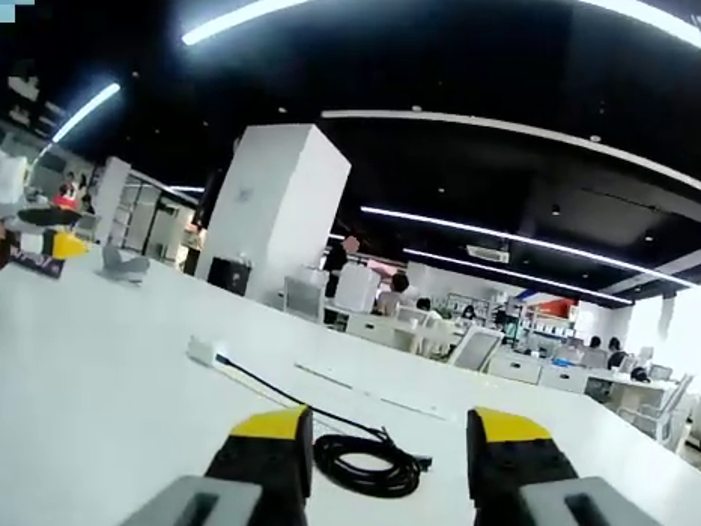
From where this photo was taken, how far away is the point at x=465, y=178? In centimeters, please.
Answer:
about 374.6 cm
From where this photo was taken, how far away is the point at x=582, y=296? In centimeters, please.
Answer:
about 437.5 cm
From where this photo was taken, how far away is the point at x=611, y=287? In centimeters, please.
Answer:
about 418.1 cm
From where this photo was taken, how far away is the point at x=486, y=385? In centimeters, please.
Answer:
about 76.0 cm
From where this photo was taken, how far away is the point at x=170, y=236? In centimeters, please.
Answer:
about 569.7 cm
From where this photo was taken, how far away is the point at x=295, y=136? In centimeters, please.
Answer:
about 338.0 cm
